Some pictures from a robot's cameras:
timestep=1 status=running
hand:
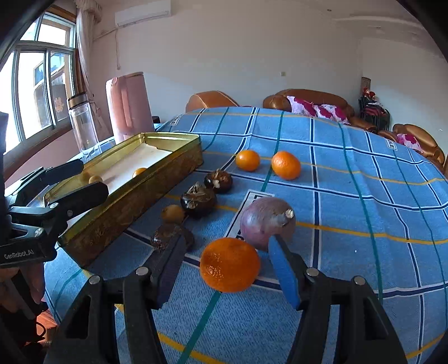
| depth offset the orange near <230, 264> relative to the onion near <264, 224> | -2.3 centimeters. |
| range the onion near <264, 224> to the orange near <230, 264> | 4.4 centimeters. |
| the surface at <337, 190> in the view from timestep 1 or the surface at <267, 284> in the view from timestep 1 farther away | The surface at <337, 190> in the view from timestep 1. |
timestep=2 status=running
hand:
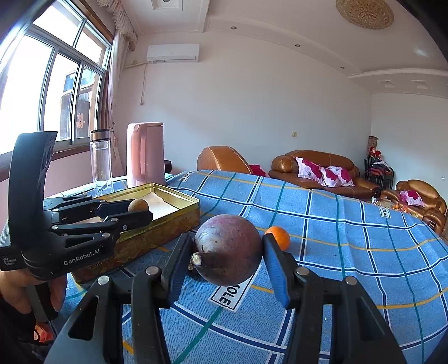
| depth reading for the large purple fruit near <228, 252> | 9.6 centimeters. |
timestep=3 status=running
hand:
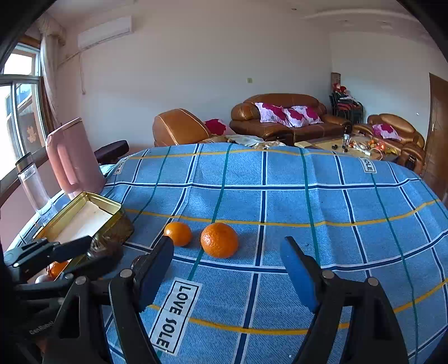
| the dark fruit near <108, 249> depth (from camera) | 12.7 centimeters. |
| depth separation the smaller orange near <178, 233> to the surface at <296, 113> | 200.4 centimeters. |
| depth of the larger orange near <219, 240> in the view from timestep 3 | 19.8 centimeters. |
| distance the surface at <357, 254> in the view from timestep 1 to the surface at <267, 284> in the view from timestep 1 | 10.5 centimeters. |
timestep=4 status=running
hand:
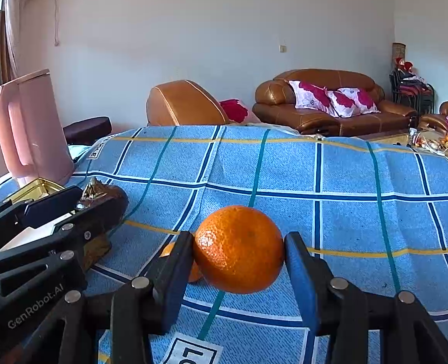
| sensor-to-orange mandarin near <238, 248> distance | 10.2 centimeters. |
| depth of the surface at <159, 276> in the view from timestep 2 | 7.2 centimeters. |
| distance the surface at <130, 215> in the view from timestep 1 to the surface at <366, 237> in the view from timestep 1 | 28.9 centimeters. |
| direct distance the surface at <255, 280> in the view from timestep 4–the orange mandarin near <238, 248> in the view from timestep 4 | 1.7 centimeters. |
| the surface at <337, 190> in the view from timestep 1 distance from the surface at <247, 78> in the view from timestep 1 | 263.1 centimeters. |
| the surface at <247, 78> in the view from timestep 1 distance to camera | 218.9 centimeters. |
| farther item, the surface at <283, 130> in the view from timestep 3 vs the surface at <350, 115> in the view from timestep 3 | The surface at <350, 115> in the view from timestep 3. |
